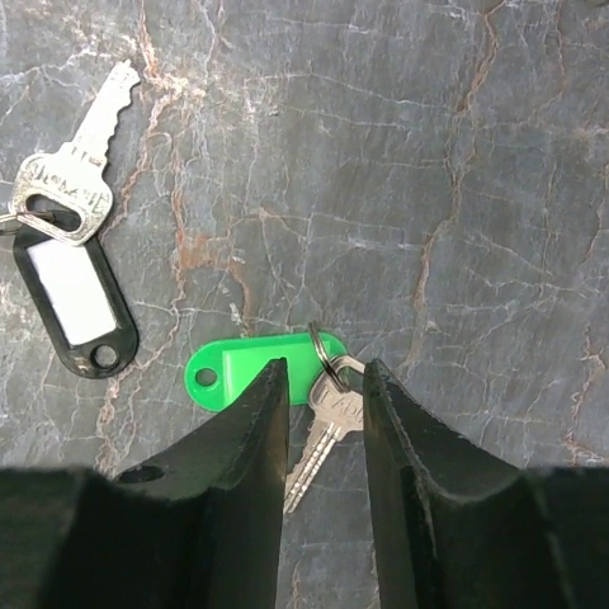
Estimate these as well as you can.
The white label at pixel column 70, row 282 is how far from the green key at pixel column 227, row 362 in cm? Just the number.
4.9

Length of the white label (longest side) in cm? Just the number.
2.9

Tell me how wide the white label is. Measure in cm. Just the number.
1.4

